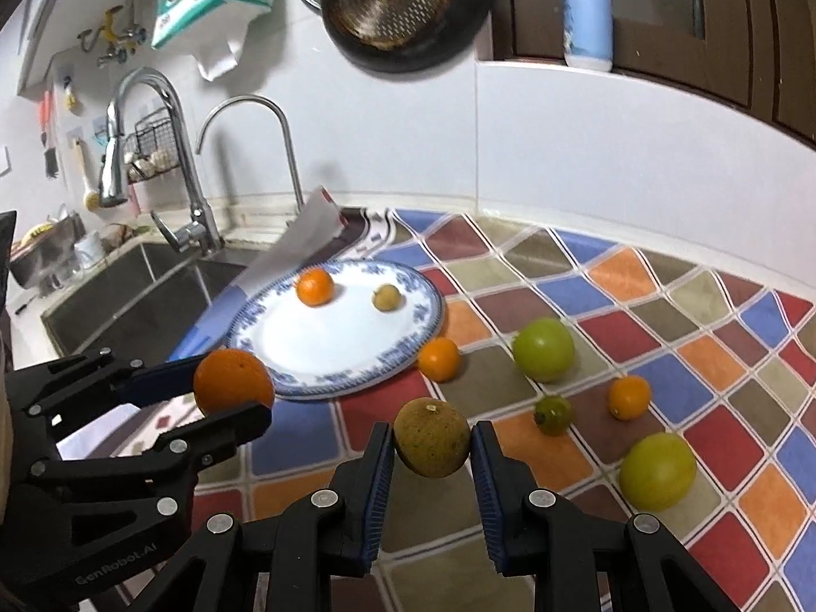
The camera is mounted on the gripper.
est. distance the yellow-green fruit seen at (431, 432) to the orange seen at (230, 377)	10cm
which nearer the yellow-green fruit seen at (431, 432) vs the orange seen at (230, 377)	The yellow-green fruit
